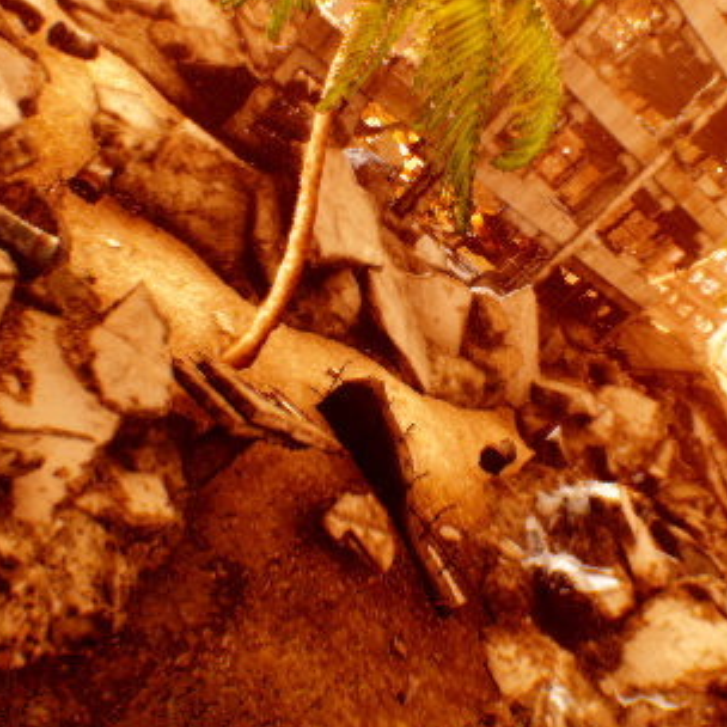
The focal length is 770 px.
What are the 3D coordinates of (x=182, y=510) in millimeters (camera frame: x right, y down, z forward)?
(-2081, 1642, 9383)

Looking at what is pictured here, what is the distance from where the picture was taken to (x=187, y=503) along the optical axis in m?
9.54

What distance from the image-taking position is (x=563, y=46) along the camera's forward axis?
632 inches

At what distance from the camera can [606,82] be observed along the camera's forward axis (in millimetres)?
17331

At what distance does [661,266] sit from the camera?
2462 inches

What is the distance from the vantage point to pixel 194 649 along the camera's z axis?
27.3ft

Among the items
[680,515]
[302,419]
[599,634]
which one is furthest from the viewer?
[680,515]

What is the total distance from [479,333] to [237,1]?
1123 cm

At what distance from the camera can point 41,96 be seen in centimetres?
1334

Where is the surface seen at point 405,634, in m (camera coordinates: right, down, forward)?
(0.58, 3.46, 10.55)

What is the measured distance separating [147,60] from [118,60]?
2.92 feet

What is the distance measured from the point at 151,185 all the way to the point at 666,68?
1956 centimetres

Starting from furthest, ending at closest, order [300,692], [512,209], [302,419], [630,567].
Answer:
1. [512,209]
2. [630,567]
3. [302,419]
4. [300,692]

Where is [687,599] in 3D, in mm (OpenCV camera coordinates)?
(5668, 3996, 13626)

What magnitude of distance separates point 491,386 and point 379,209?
4.87 metres

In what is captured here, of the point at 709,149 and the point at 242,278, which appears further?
the point at 709,149

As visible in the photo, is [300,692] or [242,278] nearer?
[300,692]

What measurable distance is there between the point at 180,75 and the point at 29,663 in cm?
1455

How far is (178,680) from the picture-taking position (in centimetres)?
802

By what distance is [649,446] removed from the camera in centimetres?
1995

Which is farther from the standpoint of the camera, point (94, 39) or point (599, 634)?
point (94, 39)

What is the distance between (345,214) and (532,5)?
6.35 metres

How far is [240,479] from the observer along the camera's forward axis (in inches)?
412
